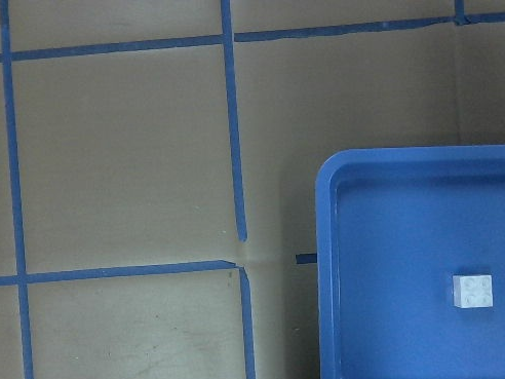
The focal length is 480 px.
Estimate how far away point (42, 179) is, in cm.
51.4
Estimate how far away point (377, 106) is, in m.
0.51
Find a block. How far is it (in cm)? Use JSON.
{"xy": [471, 290], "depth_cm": 48.2}
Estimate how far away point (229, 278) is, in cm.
51.0
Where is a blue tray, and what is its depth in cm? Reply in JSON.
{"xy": [413, 218], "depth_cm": 50.3}
